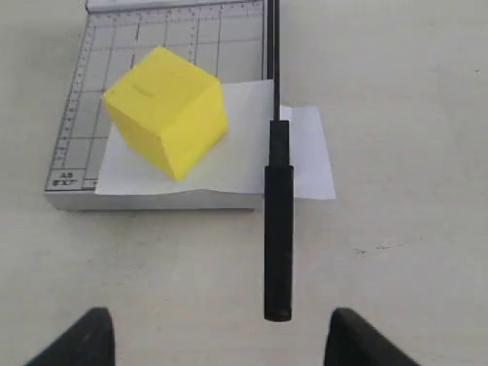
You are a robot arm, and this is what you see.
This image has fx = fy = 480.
[request] Exercise: find the lateral displacement from the fingertips to the yellow cube at (x=165, y=109). Use inches. Positive means right.
[reply] -1.4
[request] Robot, how far forward along the approach axis is the yellow cube at (x=165, y=109) from your fingertips (inches)?
[reply] 9.0
[request] Where's the paper at (x=232, y=165) relative to the claw, left or right?
[reply] right
[request] What is the forward (approach-axis) distance from the jaw tips to the paper at (x=232, y=165) (inches)?
[reply] 10.1
